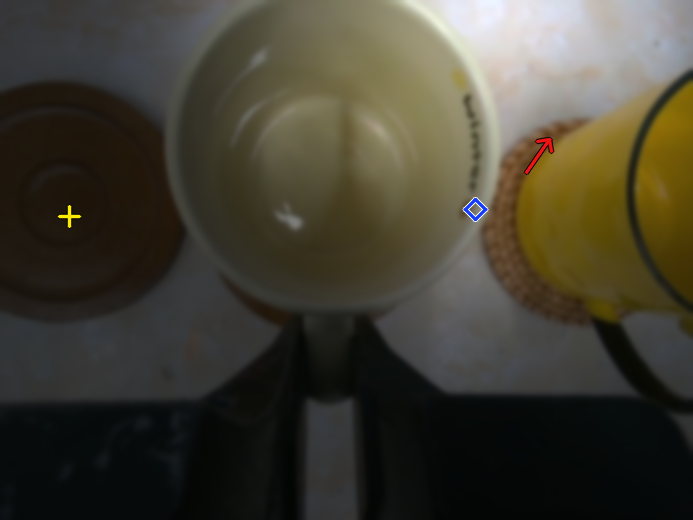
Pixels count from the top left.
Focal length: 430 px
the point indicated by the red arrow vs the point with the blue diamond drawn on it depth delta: 11.1 cm
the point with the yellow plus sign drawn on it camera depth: 19.6 cm
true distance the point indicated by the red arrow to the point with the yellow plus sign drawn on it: 23.7 cm
